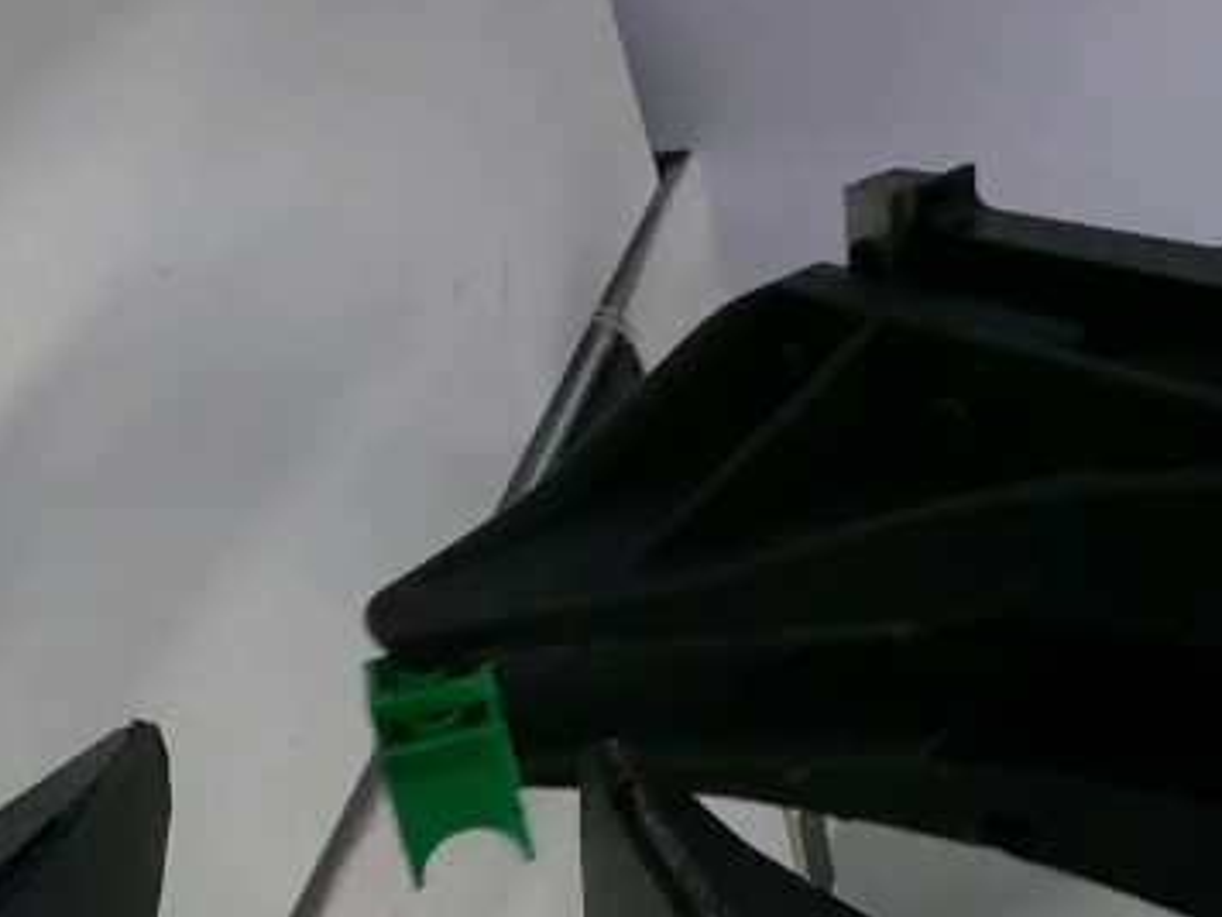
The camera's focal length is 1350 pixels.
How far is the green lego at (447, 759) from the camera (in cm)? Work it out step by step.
True span ~ 1.6 cm
Opposite edges: (384, 775), (513, 743)
Apparent span = sqrt((513 - 384)**2 + (775 - 743)**2) = 133 px
Depth = focal length * true span / apparent span = 1350 * 1.6 / 133 = 16.2 cm
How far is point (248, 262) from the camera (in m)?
0.446
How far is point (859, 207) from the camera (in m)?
0.187
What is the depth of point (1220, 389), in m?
0.147
